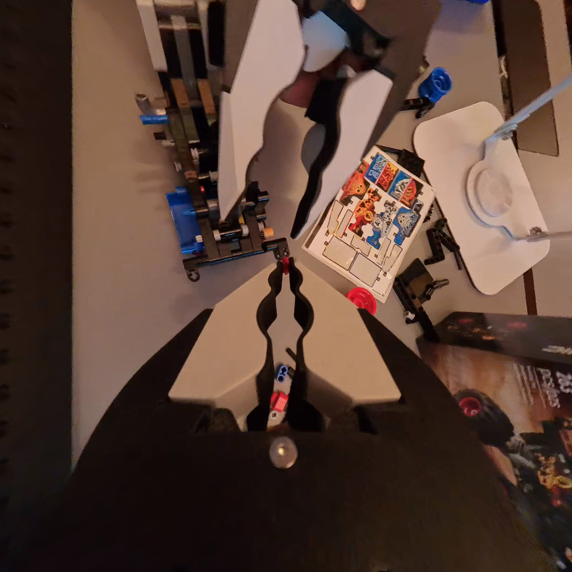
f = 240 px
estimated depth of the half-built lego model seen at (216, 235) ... 17cm.
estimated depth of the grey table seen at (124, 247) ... 19cm.
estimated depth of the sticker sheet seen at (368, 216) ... 26cm.
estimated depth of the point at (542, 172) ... 35cm.
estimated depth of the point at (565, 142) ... 38cm.
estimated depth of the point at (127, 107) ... 20cm.
